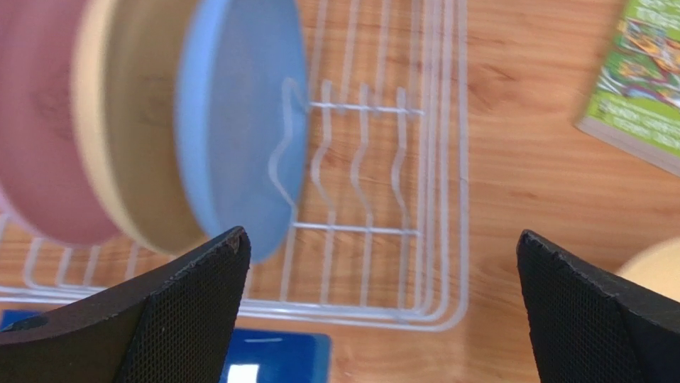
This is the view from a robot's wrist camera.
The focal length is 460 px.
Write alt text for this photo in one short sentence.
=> A robot gripper hovers above a white wire dish rack holding colorful plates on a wooden table.
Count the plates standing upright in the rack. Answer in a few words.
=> Three plates
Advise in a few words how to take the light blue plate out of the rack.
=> Grip its rim and lift straight up.
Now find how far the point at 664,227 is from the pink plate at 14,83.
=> 0.50 m
